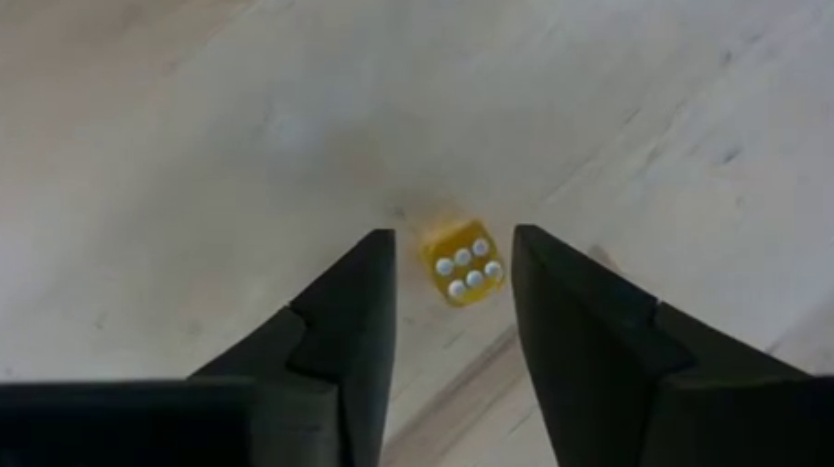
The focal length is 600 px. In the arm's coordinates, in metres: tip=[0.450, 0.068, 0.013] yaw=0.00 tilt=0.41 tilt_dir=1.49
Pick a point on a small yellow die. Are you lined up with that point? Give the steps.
Small yellow die: at (459, 264)
Spot straight below the gripper: (456, 252)
Error right in the picture ≈ 0.000 m
Error up in the picture ≈ -0.003 m
Picture right, in the arm's axes = (cos(yaw), sin(yaw)) = (cos(0.00), sin(0.00)) = (1.000, 0.000)
Picture up, in the arm's axes = (-sin(yaw), cos(yaw)) = (0.000, 1.000)
Move = error right * picture right + error up * picture up = 0.000 * (1.000, 0.000) + (-0.003) * (0.000, 1.000) = (0.000, -0.003) m
Target = tip + move = (0.450, 0.068) + (0.000, -0.003) = (0.450, 0.065) m
Length of the move = sqrt(0.000^2 + (-0.003)^2) = 0.003 m
Lined up (within 0.02 m)? 0.003 < 0.02, so yes
